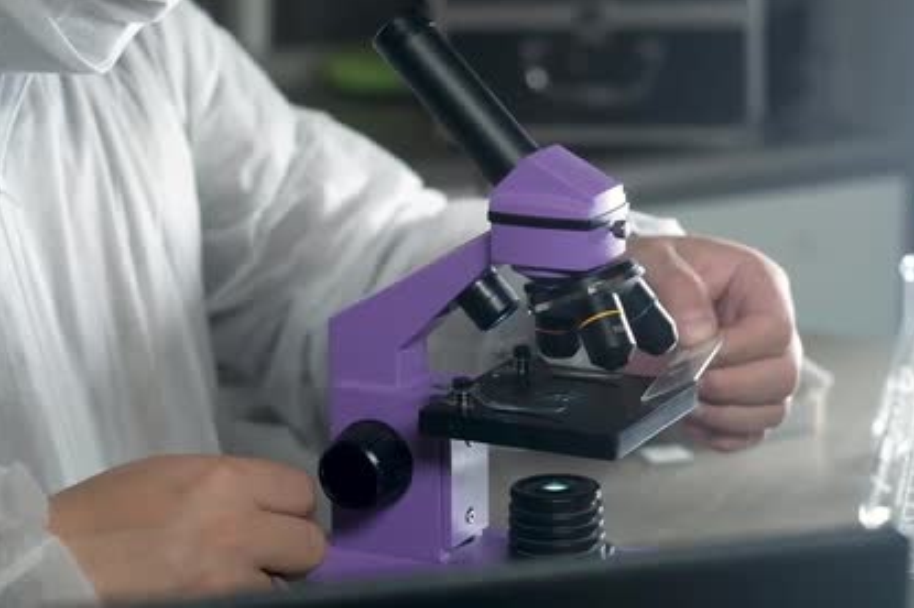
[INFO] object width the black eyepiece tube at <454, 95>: 0.1 feet.
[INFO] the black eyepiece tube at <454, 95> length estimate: 0.3 feet.
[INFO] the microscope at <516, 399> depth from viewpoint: 5.0 feet.
